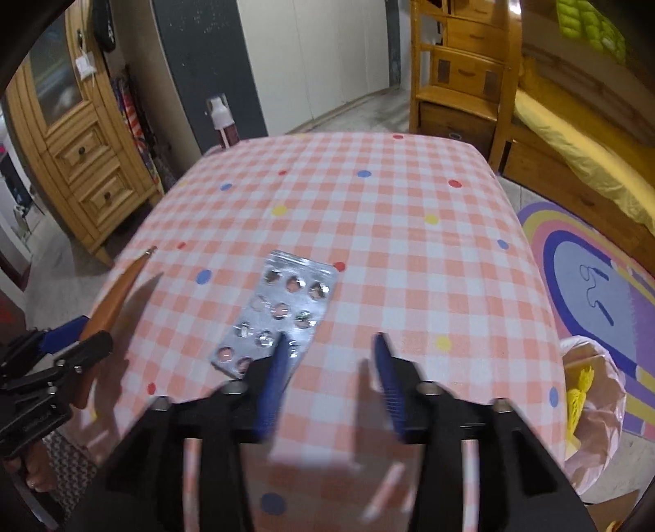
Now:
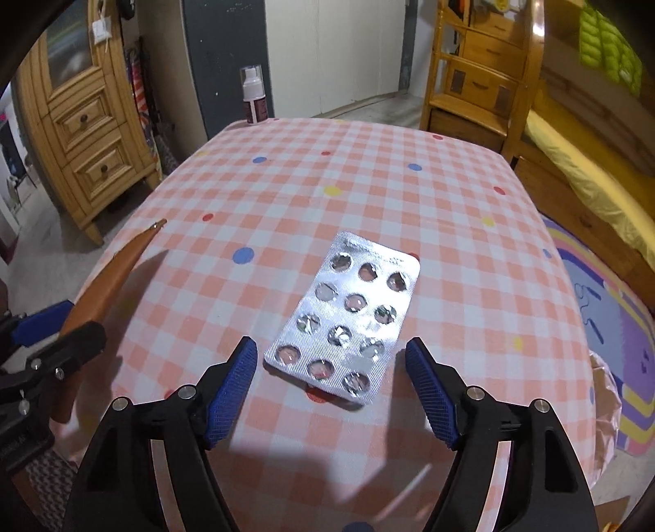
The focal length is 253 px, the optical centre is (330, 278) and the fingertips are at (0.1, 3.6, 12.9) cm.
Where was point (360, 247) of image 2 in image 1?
[289, 262]
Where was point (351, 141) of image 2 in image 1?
[308, 156]
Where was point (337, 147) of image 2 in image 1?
[293, 165]
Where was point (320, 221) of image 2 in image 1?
[264, 241]
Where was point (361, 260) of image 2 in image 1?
[289, 274]
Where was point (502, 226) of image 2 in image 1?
[449, 221]
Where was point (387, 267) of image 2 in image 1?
[311, 278]
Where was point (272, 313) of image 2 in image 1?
[219, 322]
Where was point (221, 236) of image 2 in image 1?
[189, 261]
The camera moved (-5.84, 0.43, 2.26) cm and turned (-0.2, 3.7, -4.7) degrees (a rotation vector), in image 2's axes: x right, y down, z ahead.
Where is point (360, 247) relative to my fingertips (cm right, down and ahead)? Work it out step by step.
Same point in image 1: (289, 262)
Lens distortion: small
With the camera's turn undone = (289, 262) rotated by (0.2, -3.7, 4.7) degrees = (274, 257)
Shift in x = 274 - 360 = -86 px
Pixels from centre = 274 - 330 = -56 px
Depth = (focal length * move right - pixels from centre * move ahead) / shift = (253 * (-5.84) - (-56) * 2.26) / (-86) = (-1477.52 - (-126.56)) / (-86) = -1350.96 / (-86) = 15.7 cm
Right of the camera = (x - centre x) * depth / focal length = (360 - 330) * 15.7 / 253 = 1.9 cm
Down from the camera = (y - centre y) * depth / focal length = (247 - 278) * 15.7 / 253 = -1.9 cm
From the fingertips = (right, down, depth) - fingertips = (1.9, -1.9, 15.7) - (0.1, 3.6, 12.9) = (1.8, -5.5, 2.8) cm
Is that point where the fingertips would close? no
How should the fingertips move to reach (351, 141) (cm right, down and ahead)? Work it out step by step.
Same point in image 1: (308, 156)
Lens distortion: too large to triangulate
Depth ~ 26.1 cm
Right of the camera ~ 2.4 cm
Down from the camera ~ -15.8 cm
From the fingertips = (right, down, depth) - fingertips = (2.4, -15.8, 26.1) - (0.1, 3.6, 12.9) = (2.3, -19.4, 13.2) cm
Is that point where the fingertips would close? no
